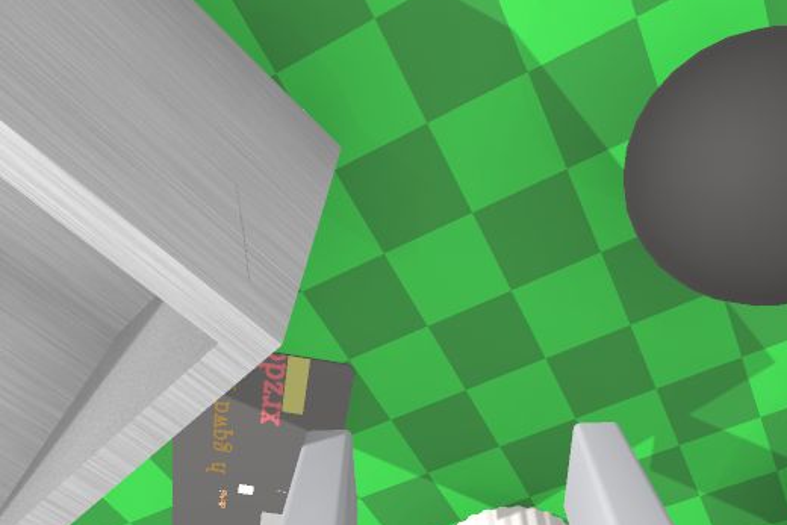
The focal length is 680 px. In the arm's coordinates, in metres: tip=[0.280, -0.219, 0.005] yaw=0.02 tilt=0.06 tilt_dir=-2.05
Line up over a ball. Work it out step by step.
Ball: pixel (748, 168)
Spot straight below the gripper: (449, 299)
Gap right in the image ≈ 0.051 m
Gap up in the image ≈ 0.056 m
Image right, in the arm's axes = (cos(yaw), sin(yaw)) = (cos(0.02), sin(0.02)) = (1.000, 0.020)
Image up, in the arm's axes = (-sin(yaw), cos(yaw)) = (-0.020, 1.000)
Move = gap right × image right + gap up × image up = 0.051 × (1.000, 0.020) + 0.056 × (-0.020, 1.000) = (0.050, 0.057) m
Target = tip + move = (0.280, -0.219) + (0.050, 0.057) = (0.330, -0.162) m
Distance to move = √(0.050² + 0.057²) = 0.076 m
Lined up before the move (within 0.02 m)? 0.076 ≥ 0.02, so no
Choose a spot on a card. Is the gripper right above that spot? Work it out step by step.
Card: pixel (255, 447)
Spot straight below the gripper: (449, 299)
Gap right in the image ≈ -0.063 m
Gap up in the image ≈ -0.055 m
Image right, in the arm's axes = (cos(yaw), sin(yaw)) = (cos(0.02), sin(0.02)) = (1.000, 0.020)
Image up, in the arm's axes = (-sin(yaw), cos(yaw)) = (-0.020, 1.000)
Move = gap right × image right + gap up × image up = -0.063 × (1.000, 0.020) + (-0.055) × (-0.020, 1.000) = (-0.062, -0.056) m
Target = tip + move = (0.280, -0.219) + (-0.062, -0.056) = (0.218, -0.275) m
Distance to move = √((-0.062)² + (-0.056)²) = 0.084 m
Lined up (within 0.02 m)? 0.084 ≥ 0.02, so no
